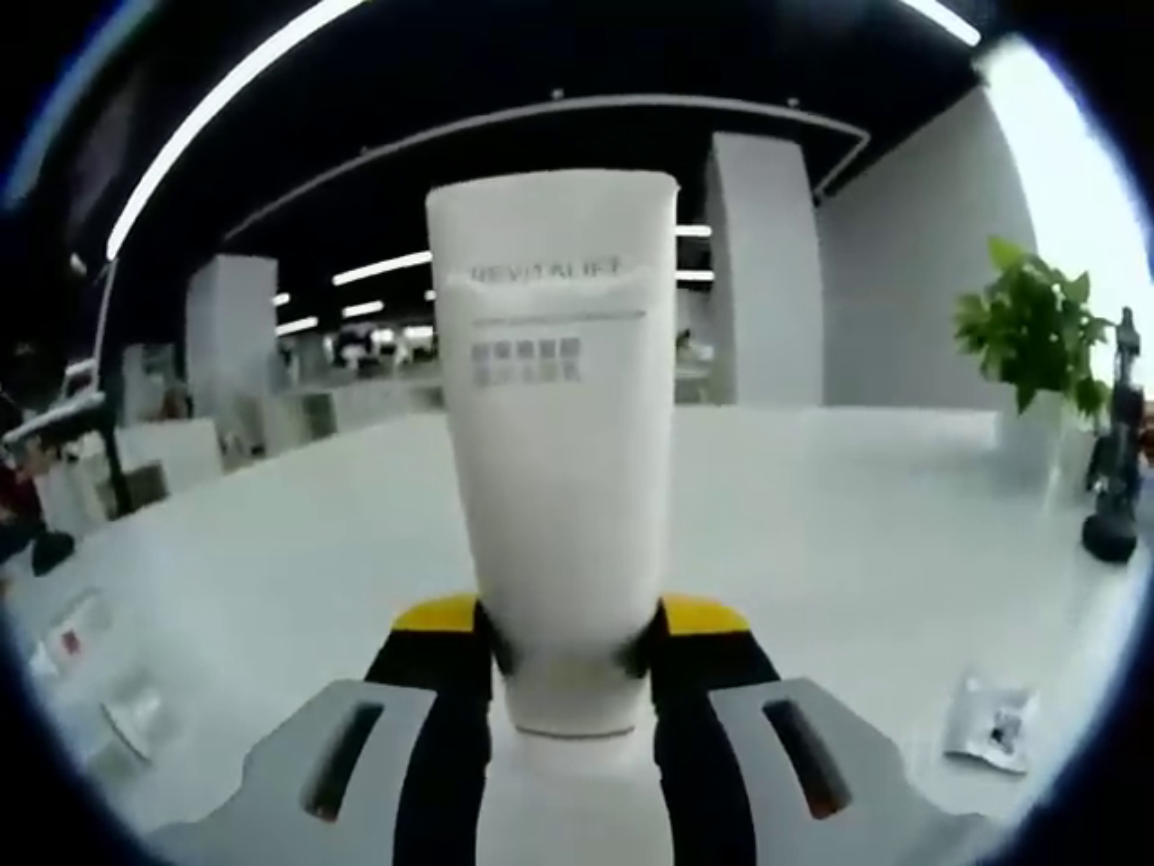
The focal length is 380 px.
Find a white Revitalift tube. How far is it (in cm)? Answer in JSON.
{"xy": [554, 262], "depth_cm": 6.5}
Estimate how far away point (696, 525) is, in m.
0.298
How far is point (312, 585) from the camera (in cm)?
20.9
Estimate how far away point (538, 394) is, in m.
0.070
